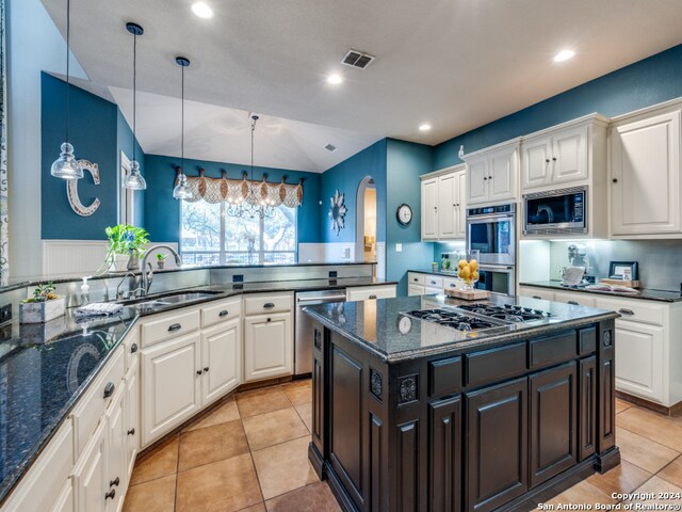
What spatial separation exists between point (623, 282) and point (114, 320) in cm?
396

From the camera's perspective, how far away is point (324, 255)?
25.0 feet

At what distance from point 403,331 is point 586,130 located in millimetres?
2839

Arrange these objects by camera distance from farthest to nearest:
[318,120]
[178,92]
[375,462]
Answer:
1. [318,120]
2. [178,92]
3. [375,462]

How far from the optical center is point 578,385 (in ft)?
5.62

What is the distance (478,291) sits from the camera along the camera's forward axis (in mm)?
2342

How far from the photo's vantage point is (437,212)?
15.8ft

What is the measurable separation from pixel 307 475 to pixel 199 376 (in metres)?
1.06

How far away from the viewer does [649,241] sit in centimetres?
289

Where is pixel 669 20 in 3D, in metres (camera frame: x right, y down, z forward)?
(2.43, -1.73, 2.38)

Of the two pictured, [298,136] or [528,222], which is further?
[298,136]

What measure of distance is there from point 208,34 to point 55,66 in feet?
7.36

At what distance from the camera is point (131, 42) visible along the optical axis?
2.57m

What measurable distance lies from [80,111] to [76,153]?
0.50 metres

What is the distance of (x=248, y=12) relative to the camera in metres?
2.24

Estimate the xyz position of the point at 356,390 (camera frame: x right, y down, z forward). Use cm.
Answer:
(7, 62, 148)

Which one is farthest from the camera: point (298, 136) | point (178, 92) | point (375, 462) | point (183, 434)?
point (298, 136)

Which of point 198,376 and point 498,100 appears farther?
point 498,100

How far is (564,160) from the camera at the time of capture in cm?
311

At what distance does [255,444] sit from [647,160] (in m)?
3.81

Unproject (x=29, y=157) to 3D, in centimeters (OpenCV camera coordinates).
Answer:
(-320, -101, 330)

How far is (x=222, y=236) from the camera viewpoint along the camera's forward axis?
6.94m

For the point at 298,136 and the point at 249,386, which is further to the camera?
the point at 298,136
